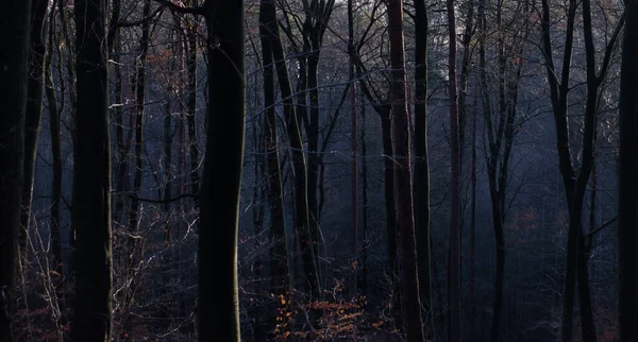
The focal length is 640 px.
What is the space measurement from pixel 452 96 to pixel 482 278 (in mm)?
18433

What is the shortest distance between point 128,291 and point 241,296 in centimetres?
605

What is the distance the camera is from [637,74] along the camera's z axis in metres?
12.7

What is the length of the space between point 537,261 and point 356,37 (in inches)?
717

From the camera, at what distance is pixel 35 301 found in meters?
12.7

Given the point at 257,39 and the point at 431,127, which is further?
the point at 431,127

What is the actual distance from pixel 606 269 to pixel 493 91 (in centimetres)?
1202

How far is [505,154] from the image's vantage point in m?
24.4

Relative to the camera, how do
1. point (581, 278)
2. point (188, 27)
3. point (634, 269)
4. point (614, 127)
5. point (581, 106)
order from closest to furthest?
point (188, 27) → point (634, 269) → point (581, 278) → point (614, 127) → point (581, 106)

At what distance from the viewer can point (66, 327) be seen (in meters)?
11.3

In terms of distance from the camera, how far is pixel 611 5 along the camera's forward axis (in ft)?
58.8

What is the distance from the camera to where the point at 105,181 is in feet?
27.6

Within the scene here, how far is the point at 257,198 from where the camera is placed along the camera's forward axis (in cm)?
2373

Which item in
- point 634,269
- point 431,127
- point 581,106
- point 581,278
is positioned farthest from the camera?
point 431,127

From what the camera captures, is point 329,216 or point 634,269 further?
point 329,216

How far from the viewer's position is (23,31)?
6.57 m

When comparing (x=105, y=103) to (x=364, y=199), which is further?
(x=364, y=199)

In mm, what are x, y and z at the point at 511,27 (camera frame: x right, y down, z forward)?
(5984, -4468, 19969)

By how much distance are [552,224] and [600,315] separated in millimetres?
9638

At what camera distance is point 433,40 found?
24656 mm

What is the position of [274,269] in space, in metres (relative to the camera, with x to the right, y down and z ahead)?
(-1.37, 3.06, 20.05)

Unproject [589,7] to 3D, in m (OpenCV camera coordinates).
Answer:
(6.94, -4.19, 16.52)

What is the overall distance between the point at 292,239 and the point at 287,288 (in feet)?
31.3
